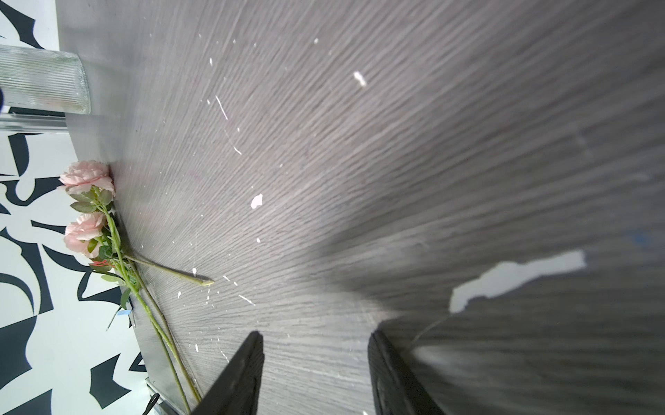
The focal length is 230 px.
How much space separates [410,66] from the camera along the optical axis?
2.67 inches

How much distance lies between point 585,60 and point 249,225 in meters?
0.141

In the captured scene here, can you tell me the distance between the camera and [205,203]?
17.7cm

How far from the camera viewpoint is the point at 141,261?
356 millimetres

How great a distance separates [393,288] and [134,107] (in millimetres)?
300

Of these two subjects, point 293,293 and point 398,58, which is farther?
point 293,293

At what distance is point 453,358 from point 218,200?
15.3 cm

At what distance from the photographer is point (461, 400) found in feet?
0.253

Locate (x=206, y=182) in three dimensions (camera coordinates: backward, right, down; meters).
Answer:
(-0.167, -0.081, -0.018)

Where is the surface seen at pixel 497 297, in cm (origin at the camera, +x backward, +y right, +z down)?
(-6.5, 5.0, 2.3)

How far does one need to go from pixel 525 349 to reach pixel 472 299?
0.052 ft

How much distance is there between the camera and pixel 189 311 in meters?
0.255

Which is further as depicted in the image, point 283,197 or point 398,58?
point 283,197

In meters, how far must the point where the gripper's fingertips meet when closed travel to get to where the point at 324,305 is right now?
0.019

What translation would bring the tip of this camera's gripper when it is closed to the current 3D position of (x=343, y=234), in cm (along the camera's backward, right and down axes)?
(-0.2, 1.1, -4.1)

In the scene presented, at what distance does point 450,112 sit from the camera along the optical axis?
64mm

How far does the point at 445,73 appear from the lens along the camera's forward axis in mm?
63

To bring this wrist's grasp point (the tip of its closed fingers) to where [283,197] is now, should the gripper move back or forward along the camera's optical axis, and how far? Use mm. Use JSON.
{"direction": "forward", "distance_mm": 22}

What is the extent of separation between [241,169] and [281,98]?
49 millimetres

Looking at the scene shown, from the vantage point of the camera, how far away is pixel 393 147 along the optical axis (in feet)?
0.248

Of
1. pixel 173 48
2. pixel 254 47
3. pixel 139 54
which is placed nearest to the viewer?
pixel 254 47

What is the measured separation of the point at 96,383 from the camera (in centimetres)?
59.8

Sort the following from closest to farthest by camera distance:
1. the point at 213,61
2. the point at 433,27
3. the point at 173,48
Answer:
the point at 433,27 → the point at 213,61 → the point at 173,48

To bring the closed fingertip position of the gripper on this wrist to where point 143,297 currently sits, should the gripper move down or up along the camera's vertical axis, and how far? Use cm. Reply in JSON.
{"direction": "down", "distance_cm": 9.7}

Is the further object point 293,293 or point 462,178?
point 293,293

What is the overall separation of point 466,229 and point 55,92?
0.568 meters

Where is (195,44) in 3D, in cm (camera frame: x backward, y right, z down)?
(-14.1, -7.5, -9.4)
